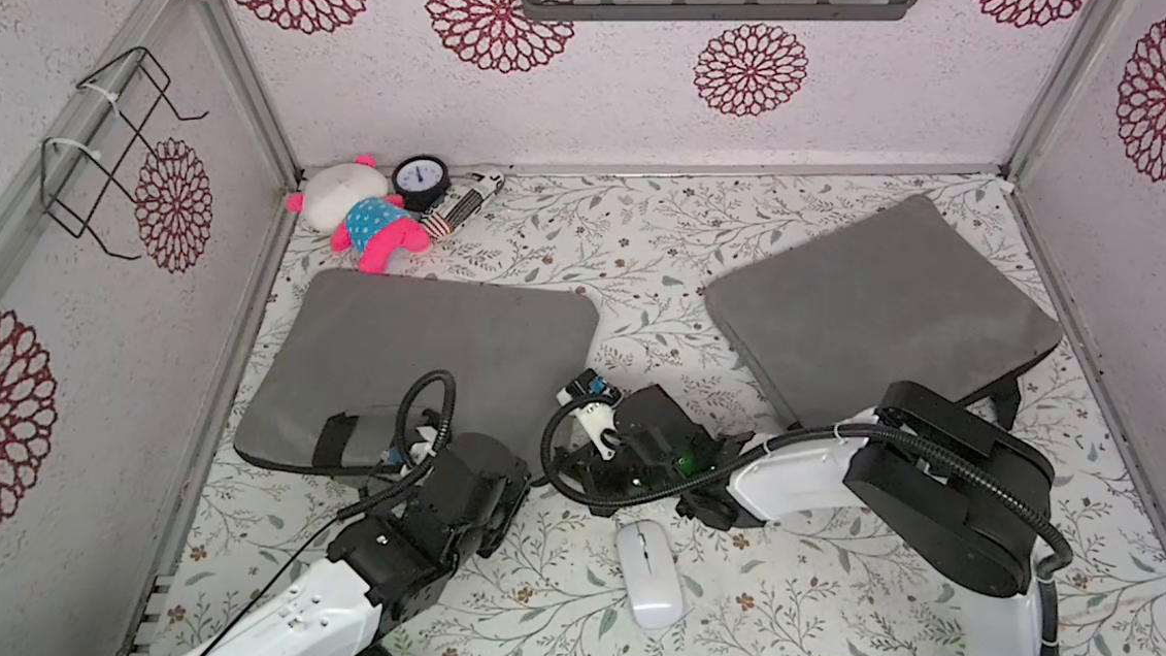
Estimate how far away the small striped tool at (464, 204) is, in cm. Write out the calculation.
Edges: (426, 233), (501, 174)
Physical size ≈ 14.8 cm
Size in the image = √((501 - 426)² + (233 - 174)²) = 95 px
Focal length ≈ 770 px
Depth = focal length × physical size / size in the image = 770 × 14.8 / 95 = 120.0 cm
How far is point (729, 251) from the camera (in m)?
1.140
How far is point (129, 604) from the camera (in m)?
0.874
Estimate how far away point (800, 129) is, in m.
1.231
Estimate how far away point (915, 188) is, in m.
1.221
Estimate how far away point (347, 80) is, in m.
1.139
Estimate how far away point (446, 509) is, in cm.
63.4
